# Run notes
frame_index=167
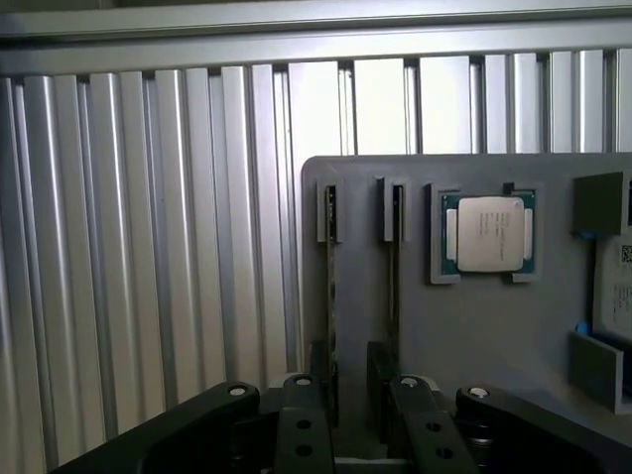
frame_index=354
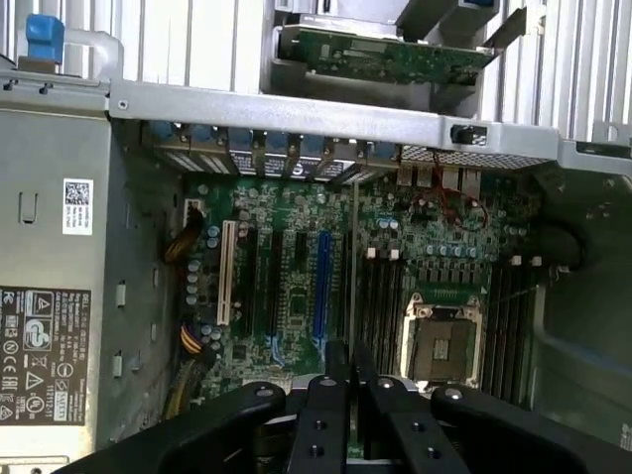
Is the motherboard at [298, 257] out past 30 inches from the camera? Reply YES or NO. NO
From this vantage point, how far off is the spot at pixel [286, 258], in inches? 13.3 inches
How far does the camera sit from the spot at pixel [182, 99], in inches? 7.0 inches
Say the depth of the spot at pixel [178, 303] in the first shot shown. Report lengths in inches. 9.5 inches
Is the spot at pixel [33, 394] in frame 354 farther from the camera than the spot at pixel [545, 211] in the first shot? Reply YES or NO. NO
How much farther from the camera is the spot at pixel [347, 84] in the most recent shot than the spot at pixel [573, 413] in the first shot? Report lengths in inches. 4.6 inches
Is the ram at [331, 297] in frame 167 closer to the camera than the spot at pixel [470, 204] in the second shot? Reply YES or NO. YES
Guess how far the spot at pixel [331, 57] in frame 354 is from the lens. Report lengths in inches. 12.3 inches
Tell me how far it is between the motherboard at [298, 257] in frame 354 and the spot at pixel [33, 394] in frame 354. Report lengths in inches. 8.1 inches
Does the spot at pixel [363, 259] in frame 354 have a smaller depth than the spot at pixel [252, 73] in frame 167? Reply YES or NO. NO
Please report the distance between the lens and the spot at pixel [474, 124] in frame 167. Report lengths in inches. 9.4 inches
